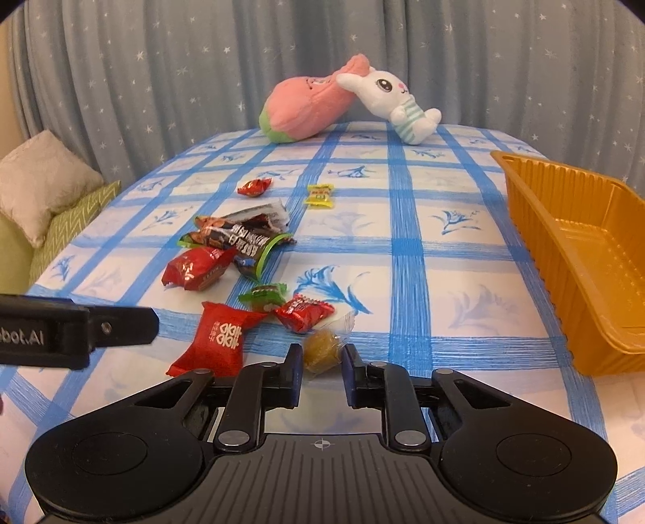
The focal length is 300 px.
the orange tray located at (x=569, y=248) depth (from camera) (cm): 13.5
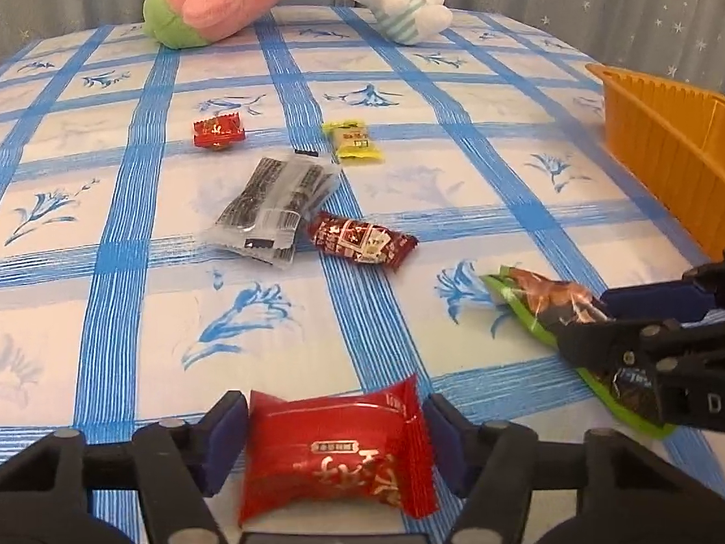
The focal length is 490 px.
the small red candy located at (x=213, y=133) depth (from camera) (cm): 29.7
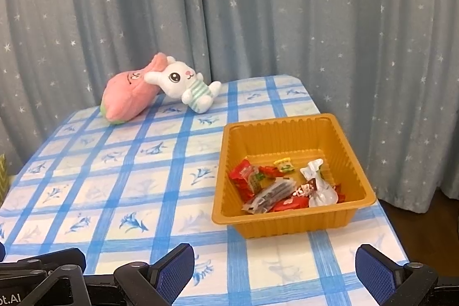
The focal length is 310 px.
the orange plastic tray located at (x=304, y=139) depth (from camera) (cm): 60.4
